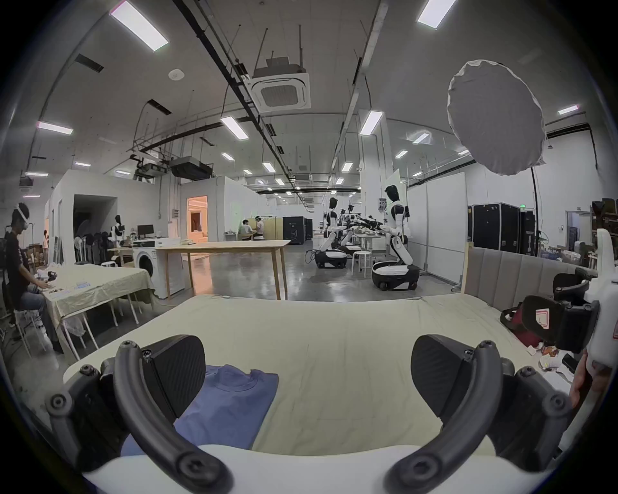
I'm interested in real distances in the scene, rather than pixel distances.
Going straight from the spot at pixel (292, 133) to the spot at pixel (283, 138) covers 0.59 m.
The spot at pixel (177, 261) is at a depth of 2.29 m.
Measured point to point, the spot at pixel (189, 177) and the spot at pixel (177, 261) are 5.40 m apart.
